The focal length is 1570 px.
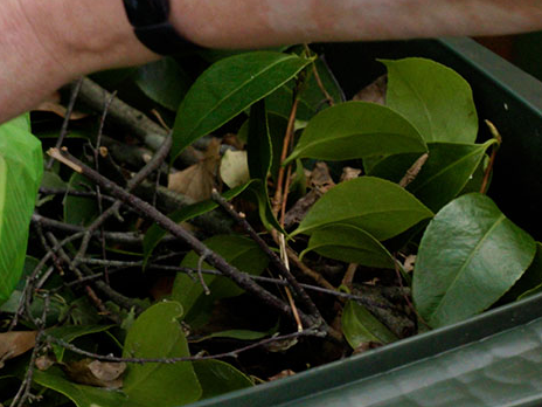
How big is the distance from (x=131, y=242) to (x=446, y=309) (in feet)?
0.79

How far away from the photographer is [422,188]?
876mm

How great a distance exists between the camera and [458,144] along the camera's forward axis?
858 millimetres

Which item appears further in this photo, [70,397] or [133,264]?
[133,264]

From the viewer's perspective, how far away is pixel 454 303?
0.78 metres

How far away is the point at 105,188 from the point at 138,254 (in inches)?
2.2

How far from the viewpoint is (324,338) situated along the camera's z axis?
858 millimetres

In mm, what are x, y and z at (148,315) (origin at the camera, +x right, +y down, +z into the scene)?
(-58, 54, 756)

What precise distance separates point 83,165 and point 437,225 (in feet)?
0.91

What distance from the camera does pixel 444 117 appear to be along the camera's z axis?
896mm

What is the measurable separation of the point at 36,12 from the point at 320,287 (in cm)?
29

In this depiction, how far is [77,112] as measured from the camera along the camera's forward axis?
1.07m

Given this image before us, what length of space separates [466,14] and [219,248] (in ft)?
1.10

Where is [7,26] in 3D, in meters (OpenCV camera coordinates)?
(-0.11, -0.07, 0.63)

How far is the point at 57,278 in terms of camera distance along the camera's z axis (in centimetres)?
93

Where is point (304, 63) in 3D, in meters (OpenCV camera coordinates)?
(0.02, -0.08, 0.87)

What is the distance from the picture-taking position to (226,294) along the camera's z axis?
877mm

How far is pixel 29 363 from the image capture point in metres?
0.79

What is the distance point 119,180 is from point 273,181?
0.12 metres

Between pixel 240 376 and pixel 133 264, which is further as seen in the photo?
pixel 133 264
